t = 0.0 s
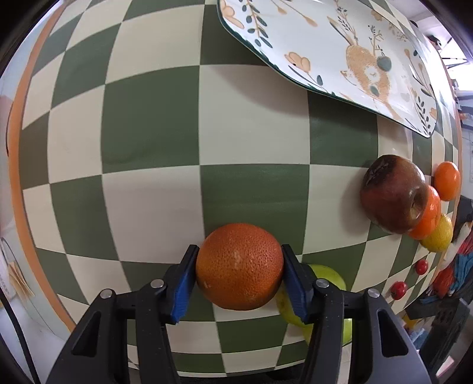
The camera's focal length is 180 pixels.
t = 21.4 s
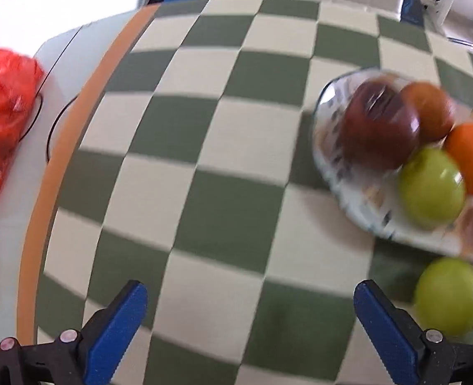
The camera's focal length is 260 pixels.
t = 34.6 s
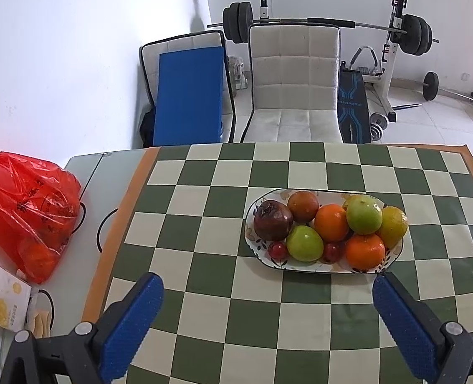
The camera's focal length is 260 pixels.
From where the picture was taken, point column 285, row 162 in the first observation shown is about 11.2 cm away.
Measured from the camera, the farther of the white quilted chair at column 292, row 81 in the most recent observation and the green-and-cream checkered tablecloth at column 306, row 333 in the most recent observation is the white quilted chair.
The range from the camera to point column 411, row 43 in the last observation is 122.6 cm.
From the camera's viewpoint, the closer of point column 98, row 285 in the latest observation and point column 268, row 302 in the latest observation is point column 268, row 302 in the latest observation.
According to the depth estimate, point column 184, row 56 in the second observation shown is 25.8 cm from the camera.
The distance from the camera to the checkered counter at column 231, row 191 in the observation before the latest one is 20.2 cm.
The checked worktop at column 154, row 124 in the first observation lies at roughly 9.6 cm from the camera.
